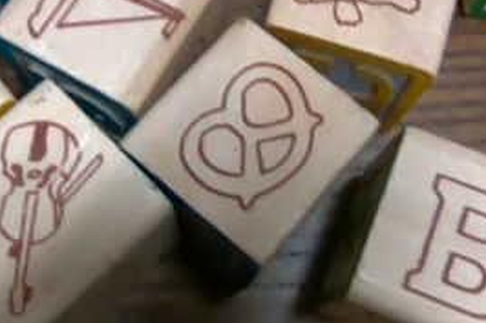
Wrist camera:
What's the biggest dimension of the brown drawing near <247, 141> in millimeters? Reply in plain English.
It's 22 millimetres long.

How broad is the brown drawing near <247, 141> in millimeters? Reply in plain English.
About 16 millimetres, judging by the image.

